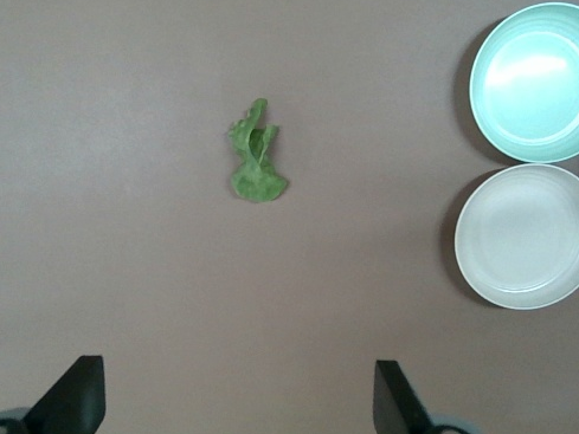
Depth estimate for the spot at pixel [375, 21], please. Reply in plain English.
It's 0.592 m away.
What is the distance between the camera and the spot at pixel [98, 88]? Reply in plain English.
Approximately 0.587 m.
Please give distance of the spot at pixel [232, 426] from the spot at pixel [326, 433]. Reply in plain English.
0.138 m or so.
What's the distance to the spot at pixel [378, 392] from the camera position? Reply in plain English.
The camera is 0.145 m from the spot at pixel [378, 392].
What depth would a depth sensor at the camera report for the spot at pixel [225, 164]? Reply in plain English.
I'd estimate 0.611 m.
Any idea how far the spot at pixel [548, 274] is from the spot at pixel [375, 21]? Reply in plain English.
The distance is about 0.418 m.
